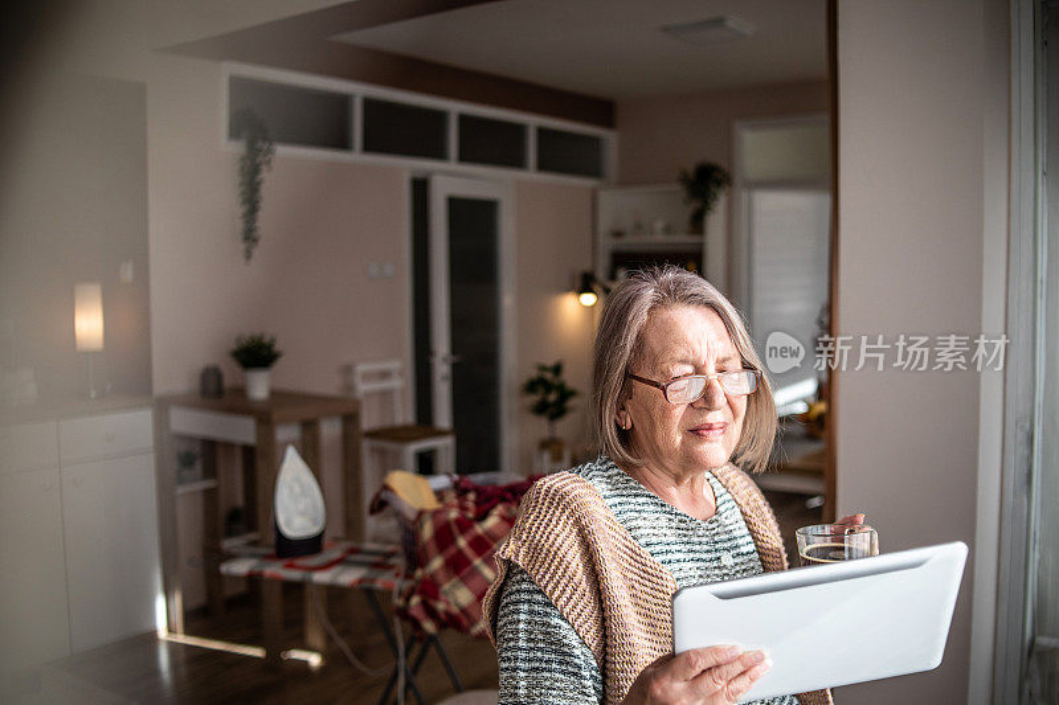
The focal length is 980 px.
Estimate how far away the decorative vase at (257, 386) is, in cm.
451.6
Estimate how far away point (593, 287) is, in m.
6.98
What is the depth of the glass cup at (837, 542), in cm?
149.2
